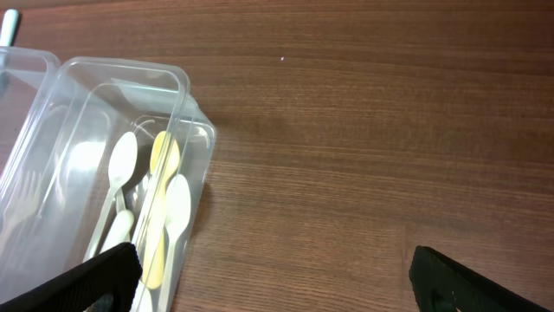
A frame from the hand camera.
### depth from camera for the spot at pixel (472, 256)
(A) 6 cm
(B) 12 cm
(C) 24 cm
(C)

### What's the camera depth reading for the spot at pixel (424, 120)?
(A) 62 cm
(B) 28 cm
(B)

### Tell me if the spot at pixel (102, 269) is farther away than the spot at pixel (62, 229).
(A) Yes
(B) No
(B)

